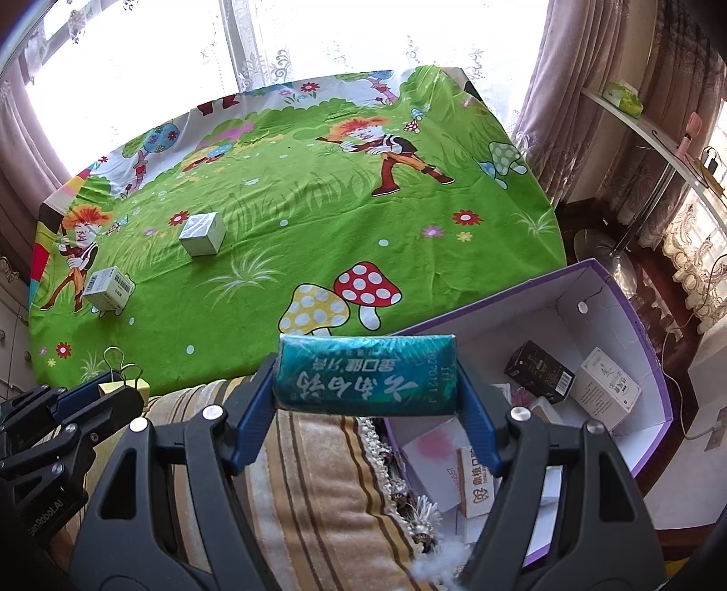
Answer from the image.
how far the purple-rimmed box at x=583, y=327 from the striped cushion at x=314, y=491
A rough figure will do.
Looks like 38 centimetres.

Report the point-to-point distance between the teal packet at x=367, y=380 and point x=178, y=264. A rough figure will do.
About 31 centimetres, straight-line.

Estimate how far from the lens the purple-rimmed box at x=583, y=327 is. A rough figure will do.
Close to 30 centimetres.

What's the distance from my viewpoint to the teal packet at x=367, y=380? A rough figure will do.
About 9 centimetres from the camera.

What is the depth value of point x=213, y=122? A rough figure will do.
I'd estimate 50 centimetres.

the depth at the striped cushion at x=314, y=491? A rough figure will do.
It's about 12 centimetres away.

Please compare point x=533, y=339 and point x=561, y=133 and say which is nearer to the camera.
Point x=533, y=339 is in front.

